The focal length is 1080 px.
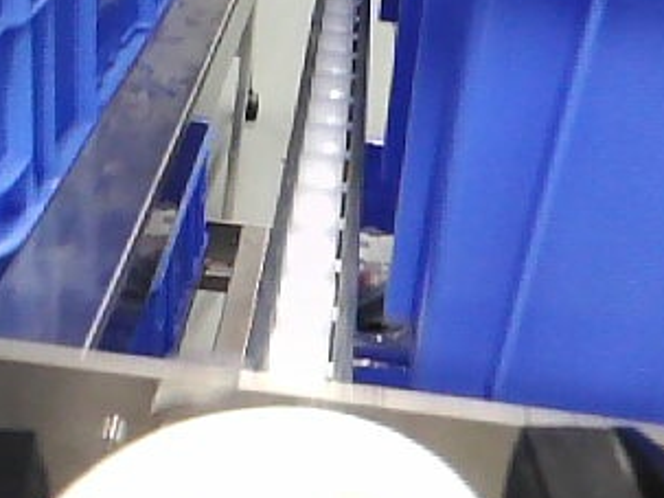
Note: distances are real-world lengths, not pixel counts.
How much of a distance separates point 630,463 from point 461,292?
0.721ft

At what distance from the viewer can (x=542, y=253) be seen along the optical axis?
314mm

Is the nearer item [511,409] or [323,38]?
[511,409]

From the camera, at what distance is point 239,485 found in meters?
0.106

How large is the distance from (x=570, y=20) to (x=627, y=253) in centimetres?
7.3

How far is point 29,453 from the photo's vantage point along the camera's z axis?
10.5 centimetres

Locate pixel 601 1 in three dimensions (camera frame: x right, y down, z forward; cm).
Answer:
(6.4, -6.0, 26.6)

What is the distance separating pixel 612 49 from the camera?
0.909ft

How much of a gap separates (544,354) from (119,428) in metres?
0.134

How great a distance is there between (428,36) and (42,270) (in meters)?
0.161

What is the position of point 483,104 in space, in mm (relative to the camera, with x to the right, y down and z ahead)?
(39, -38, 289)

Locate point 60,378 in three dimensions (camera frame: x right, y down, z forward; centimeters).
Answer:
(-8.6, 4.1, 34.4)

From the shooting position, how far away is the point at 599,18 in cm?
27.1

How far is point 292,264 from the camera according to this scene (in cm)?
44.5

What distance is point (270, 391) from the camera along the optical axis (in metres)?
0.348

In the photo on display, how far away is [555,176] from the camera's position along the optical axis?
0.296 metres

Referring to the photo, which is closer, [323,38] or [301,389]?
[301,389]

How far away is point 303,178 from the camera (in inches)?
20.16

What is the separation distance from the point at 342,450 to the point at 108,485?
0.023 m

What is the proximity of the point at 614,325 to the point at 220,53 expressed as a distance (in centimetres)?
31.7
